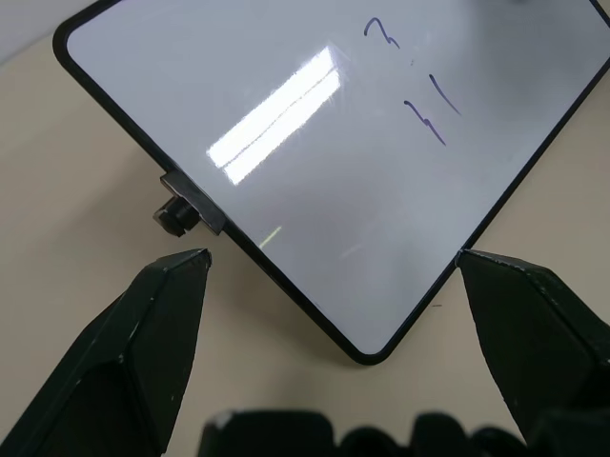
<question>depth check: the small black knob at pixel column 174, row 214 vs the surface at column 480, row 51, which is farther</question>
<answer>the surface at column 480, row 51</answer>
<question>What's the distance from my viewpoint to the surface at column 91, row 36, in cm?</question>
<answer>12.5 centimeters</answer>
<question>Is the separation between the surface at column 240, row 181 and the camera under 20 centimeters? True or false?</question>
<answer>true</answer>
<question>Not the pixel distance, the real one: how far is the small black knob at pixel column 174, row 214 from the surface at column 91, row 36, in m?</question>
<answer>0.066 meters</answer>
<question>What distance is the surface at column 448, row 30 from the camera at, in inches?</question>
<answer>6.8 inches</answer>
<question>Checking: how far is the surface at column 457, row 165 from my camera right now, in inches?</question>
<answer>6.5 inches</answer>
